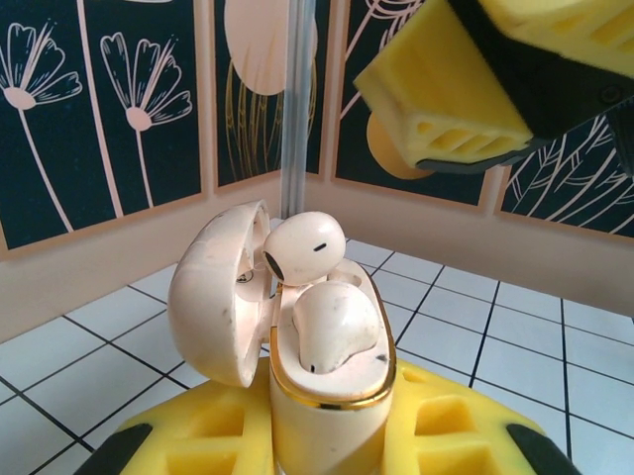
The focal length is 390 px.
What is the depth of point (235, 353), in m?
0.062
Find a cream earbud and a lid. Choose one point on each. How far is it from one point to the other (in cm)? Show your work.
Cream earbud: at (335, 317), depth: about 6.5 cm
Lid: at (221, 281), depth: about 6.0 cm
Difference in the image plane: about 1.9 cm
Depth difference = 6.5 - 6.0 = 0.5 cm
Straight-line distance = sqrt(difference in the image plane^2 + depth difference^2) = sqrt(1.9^2 + 0.5^2) = 2.0 cm
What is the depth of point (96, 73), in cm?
48.6
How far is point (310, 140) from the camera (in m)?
0.888
